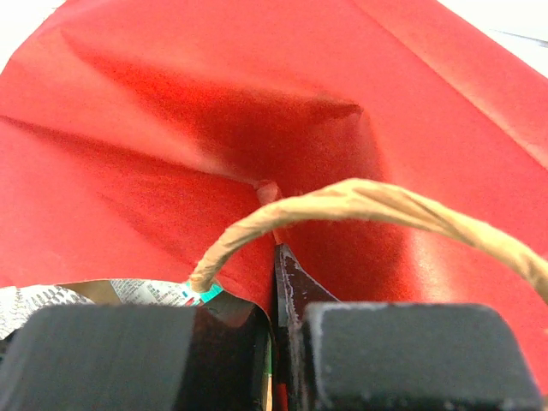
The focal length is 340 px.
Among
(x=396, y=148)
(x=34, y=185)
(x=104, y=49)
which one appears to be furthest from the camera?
(x=396, y=148)

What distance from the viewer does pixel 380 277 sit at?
0.15 meters

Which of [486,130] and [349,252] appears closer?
[349,252]

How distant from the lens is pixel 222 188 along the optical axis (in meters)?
0.14

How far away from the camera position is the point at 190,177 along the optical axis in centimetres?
14.3

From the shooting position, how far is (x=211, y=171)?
15.3 cm

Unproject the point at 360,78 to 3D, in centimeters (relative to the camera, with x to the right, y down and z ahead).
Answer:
(3.9, -6.4, 16.5)

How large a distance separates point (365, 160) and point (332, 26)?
0.07 metres

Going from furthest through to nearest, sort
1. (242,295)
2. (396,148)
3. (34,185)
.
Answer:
(396,148)
(34,185)
(242,295)

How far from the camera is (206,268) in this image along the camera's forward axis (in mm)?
99

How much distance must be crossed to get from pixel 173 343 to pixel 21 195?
0.364 ft

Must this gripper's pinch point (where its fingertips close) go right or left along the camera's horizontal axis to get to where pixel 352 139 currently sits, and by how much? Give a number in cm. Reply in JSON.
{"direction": "right", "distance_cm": 3.4}

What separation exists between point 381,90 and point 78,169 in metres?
0.14

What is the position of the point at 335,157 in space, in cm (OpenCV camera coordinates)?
(2.6, -2.5, 15.9)

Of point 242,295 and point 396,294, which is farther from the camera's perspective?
point 396,294

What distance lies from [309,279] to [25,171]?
0.10 metres

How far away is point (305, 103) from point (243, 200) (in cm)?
5.2

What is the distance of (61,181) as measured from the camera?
0.383 feet

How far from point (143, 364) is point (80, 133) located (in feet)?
0.42

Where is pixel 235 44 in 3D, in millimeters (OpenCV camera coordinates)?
(-20, -74, 150)

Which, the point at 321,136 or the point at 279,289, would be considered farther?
the point at 321,136

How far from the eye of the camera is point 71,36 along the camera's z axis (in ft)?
0.45

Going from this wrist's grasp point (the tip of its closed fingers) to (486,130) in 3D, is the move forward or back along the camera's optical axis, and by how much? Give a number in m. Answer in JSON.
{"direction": "forward", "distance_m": 0.028}

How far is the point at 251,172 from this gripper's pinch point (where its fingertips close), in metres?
0.04

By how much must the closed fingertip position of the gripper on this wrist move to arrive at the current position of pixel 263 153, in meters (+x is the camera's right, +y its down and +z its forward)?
(-0.007, -0.045, 0.008)

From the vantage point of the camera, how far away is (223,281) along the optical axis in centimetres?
9.9

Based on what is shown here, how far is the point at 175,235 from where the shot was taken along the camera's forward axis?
11.4 cm
